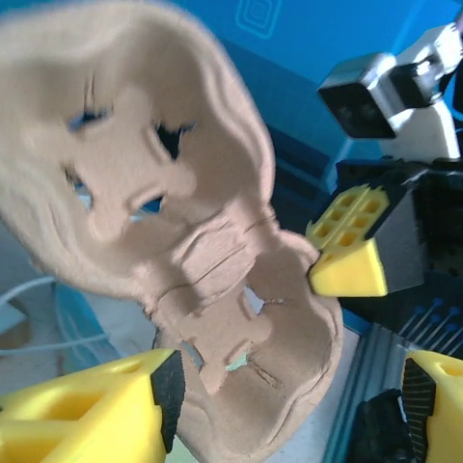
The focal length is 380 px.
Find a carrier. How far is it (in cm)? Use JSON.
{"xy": [171, 193], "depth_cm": 18.3}
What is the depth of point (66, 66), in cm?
13.5
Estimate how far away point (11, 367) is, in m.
0.509
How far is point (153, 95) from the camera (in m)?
0.169
